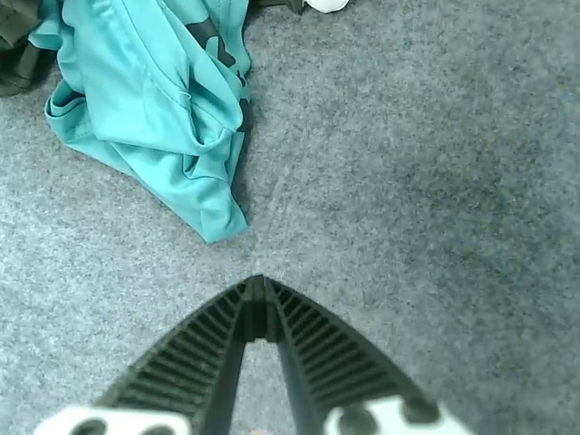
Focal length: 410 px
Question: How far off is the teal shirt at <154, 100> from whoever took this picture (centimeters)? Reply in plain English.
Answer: Along the camera's viewing axis, the teal shirt at <154, 100> is 23.2 centimeters out.

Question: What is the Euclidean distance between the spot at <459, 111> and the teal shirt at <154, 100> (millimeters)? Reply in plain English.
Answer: Straight-line distance, the spot at <459, 111> to the teal shirt at <154, 100>: 190 millimeters.

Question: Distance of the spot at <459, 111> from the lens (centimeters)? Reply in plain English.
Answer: Measured from the camera, the spot at <459, 111> is 26.5 centimeters away.

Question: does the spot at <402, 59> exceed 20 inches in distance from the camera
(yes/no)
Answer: No.

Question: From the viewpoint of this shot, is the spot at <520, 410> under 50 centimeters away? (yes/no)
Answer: Yes.

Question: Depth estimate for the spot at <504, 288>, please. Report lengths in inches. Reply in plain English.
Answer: Seen from the camera, the spot at <504, 288> lies at a depth of 10.5 inches.

